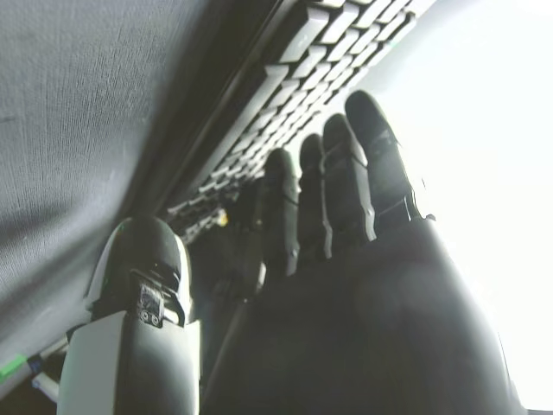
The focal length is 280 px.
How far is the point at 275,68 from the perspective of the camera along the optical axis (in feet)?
0.373
